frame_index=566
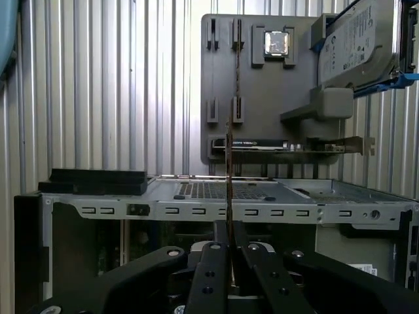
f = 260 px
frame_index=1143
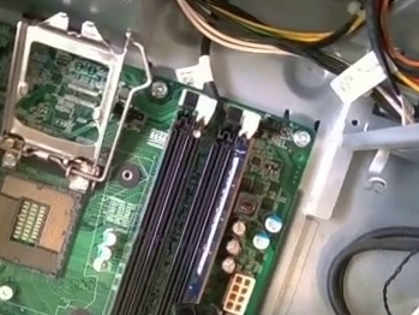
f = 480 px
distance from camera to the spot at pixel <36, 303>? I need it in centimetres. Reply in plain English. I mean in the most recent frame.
21.9 cm, roughly.
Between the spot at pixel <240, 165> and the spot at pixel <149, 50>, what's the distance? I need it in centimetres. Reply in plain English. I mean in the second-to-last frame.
They're about 21.3 cm apart.
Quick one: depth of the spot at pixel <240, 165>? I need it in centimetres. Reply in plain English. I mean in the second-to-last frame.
38.6 cm from the camera.
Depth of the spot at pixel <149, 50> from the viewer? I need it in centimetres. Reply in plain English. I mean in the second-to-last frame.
About 37.1 cm from the camera.
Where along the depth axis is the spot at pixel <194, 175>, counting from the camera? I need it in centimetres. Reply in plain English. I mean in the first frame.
Approximately 38.1 cm.
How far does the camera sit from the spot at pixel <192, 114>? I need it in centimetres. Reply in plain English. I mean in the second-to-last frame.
Estimated at 37.8 cm.
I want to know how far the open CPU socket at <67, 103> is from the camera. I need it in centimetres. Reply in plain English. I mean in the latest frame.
22.2 cm.
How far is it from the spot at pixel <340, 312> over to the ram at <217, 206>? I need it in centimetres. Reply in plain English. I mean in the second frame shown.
Roughly 8.9 cm in a straight line.
